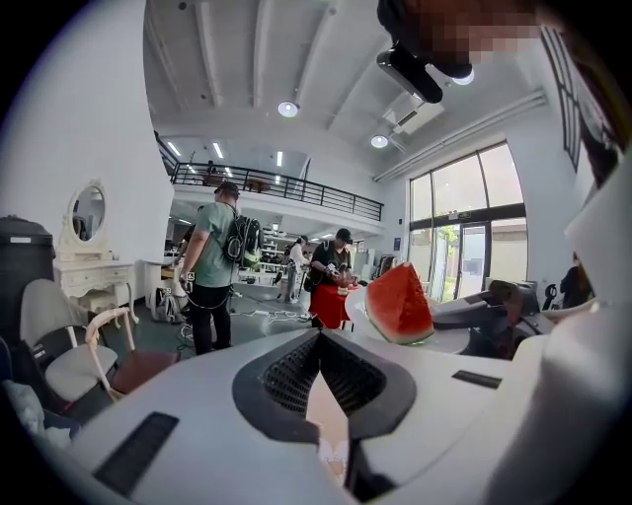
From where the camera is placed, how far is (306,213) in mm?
4629

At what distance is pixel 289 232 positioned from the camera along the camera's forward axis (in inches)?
253.88

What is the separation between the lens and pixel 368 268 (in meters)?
5.321

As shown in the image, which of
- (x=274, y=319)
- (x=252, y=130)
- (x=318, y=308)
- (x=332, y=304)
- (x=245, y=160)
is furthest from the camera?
(x=245, y=160)

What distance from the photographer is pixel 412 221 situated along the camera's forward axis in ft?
14.917

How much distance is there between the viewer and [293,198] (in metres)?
4.539

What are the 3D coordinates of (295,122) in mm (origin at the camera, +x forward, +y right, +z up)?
(4455, -800, 4929)

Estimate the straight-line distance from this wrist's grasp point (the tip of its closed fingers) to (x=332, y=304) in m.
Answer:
1.359

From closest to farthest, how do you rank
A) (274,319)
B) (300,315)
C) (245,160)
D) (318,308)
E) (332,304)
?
1. (332,304)
2. (318,308)
3. (274,319)
4. (300,315)
5. (245,160)

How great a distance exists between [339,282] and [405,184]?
509.4cm

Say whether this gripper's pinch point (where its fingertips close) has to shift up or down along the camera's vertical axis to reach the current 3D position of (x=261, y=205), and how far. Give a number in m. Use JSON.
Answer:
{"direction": "up", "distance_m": 1.546}

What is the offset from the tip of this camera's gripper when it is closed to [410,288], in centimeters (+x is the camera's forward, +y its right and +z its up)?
(1.0, 7.5, 2.3)

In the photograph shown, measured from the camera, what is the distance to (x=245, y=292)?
11.234ft

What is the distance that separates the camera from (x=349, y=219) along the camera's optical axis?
5001 millimetres

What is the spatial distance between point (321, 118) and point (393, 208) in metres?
4.213

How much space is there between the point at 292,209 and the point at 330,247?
308.8 cm

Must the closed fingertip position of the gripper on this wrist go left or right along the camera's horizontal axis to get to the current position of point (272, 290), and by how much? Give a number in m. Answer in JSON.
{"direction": "left", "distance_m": 1.280}

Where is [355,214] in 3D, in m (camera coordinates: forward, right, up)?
(5.038, 1.315, 1.421)

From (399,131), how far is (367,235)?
387.2 centimetres

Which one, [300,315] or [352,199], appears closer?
[300,315]

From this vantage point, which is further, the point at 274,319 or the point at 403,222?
the point at 403,222

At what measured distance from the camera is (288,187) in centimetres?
472.1

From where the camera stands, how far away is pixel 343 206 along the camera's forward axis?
200.86 inches

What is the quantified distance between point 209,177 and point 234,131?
1.985 m

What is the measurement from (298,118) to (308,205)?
3431mm

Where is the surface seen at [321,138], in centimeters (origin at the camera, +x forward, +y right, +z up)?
(480.5, 15.4, 441.0)

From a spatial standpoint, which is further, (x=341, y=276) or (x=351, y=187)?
(x=351, y=187)
